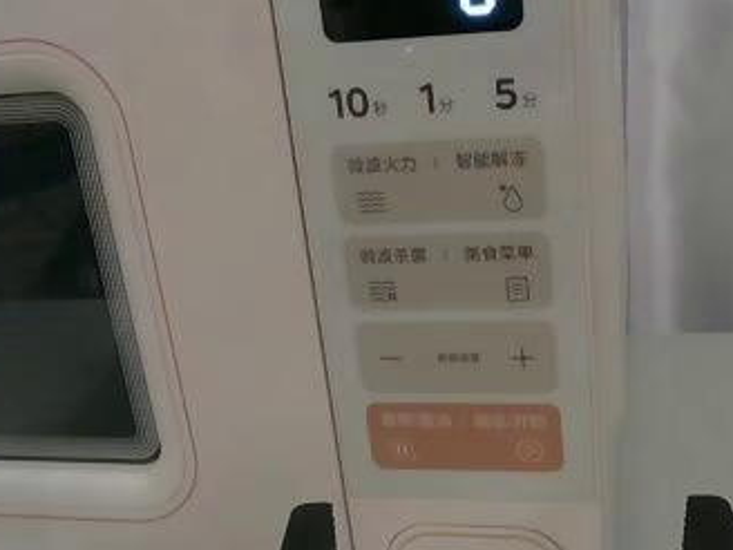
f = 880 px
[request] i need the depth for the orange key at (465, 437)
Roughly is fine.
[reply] 0.26 metres
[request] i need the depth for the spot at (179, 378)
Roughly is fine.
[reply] 0.28 metres
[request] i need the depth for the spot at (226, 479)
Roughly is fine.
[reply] 0.29 metres
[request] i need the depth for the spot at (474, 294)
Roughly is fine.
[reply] 0.24 metres
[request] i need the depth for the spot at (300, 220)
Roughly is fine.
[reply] 0.25 metres
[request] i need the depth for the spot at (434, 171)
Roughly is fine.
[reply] 0.23 metres
